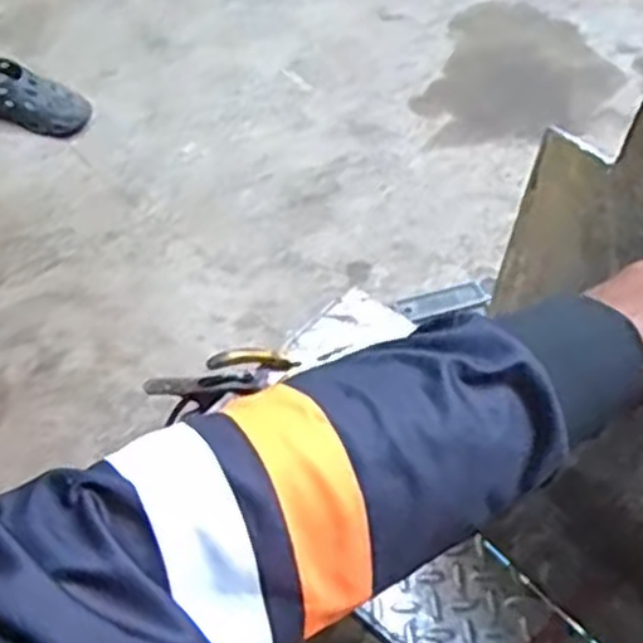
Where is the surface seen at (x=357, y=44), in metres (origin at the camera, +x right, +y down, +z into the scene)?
(0.070, -0.562, 1.830)

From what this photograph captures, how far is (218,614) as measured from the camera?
283 mm

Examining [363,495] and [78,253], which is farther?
[78,253]

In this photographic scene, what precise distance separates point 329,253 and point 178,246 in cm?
25.6

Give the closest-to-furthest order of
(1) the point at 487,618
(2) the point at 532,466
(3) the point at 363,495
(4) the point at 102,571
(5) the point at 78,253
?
(4) the point at 102,571 < (3) the point at 363,495 < (2) the point at 532,466 < (1) the point at 487,618 < (5) the point at 78,253

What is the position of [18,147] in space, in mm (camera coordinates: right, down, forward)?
(-554, -315, 1590)

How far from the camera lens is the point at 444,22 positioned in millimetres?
1912

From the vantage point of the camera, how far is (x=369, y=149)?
164.6cm

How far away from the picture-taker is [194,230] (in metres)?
1.51

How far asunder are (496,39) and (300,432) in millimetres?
1724

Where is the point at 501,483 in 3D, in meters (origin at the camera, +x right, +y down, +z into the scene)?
(0.067, 0.061, 0.334)

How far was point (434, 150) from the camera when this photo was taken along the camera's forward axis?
1652 millimetres

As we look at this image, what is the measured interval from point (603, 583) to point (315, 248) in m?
0.87

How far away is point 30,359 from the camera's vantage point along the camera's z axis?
4.361ft

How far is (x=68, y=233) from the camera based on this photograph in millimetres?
1478

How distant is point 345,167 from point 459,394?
4.351 feet

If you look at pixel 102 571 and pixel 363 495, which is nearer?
pixel 102 571

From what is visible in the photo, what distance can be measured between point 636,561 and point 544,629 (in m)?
0.14

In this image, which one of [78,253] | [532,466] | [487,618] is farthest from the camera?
[78,253]

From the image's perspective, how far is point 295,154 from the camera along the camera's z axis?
64.03 inches

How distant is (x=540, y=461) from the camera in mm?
337

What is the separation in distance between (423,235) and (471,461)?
1250mm
